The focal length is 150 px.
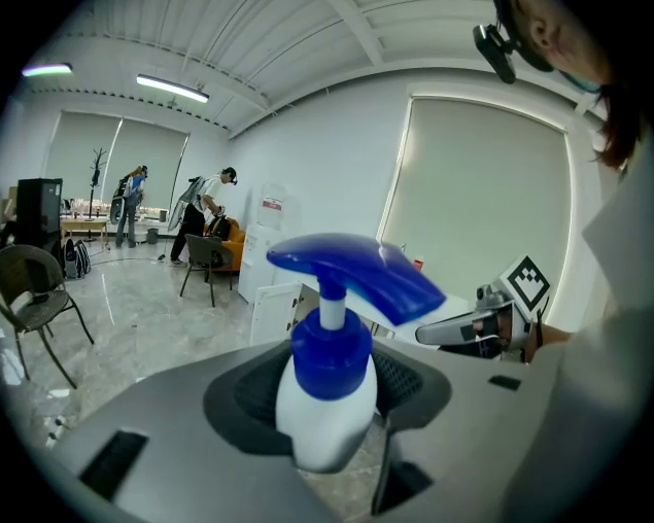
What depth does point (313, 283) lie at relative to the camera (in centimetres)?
85.9

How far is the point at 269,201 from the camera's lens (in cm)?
151.4

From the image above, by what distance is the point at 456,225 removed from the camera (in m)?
0.96

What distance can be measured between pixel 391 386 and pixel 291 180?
203.2 cm

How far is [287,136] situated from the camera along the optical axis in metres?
1.86

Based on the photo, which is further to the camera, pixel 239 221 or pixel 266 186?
pixel 239 221

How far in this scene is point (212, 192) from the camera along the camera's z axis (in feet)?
5.64

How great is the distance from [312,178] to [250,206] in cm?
122.7

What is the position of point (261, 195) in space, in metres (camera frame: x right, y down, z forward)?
(-0.714, -0.722, 1.543)

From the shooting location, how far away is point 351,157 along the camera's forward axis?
4.429 feet

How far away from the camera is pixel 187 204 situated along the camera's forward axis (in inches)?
60.19

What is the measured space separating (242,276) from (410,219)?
1.81 meters

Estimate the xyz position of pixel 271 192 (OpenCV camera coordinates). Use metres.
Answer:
(-0.583, -0.730, 1.504)

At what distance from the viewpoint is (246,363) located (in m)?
0.07

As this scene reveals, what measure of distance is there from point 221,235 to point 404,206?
246.0 centimetres

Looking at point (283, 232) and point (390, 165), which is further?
point (283, 232)

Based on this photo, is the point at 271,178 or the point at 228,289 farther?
the point at 271,178
